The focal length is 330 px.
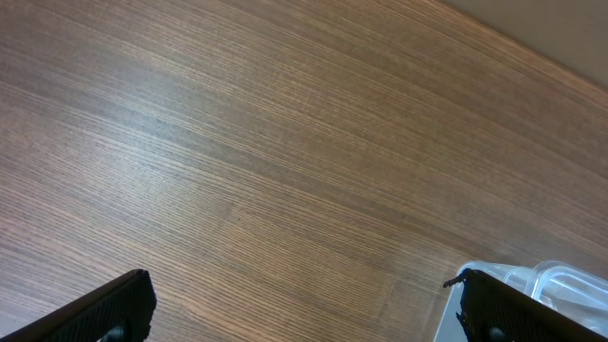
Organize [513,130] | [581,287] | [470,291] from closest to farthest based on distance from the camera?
[470,291], [581,287], [513,130]

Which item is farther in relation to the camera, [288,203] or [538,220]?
[538,220]

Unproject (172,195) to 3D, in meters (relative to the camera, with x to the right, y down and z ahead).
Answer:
(-0.115, 0.021, 0.285)

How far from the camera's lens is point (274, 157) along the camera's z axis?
30.0 centimetres

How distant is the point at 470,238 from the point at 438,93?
0.148 metres

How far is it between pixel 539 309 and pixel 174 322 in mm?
276

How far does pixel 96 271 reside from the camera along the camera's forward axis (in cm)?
27.0

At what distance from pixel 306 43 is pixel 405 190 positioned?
0.173 metres

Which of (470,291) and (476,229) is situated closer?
(470,291)

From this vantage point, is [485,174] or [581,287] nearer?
[581,287]

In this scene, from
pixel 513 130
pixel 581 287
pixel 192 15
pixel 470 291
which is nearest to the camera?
pixel 470 291

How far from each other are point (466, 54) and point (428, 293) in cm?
24.7

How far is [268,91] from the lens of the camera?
308mm

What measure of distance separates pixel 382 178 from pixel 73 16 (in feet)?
1.053

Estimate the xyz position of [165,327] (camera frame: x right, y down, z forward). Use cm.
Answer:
(-11.5, 13.0, 27.0)

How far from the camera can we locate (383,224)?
30.4 centimetres

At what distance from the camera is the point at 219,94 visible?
0.991 feet

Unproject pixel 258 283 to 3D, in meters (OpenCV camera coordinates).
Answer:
(-0.040, 0.098, 0.284)

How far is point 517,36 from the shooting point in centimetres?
34.0

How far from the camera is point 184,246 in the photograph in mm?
281

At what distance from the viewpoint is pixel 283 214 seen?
0.294 meters

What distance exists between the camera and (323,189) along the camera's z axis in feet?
0.990

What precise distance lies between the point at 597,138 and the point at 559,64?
91 millimetres
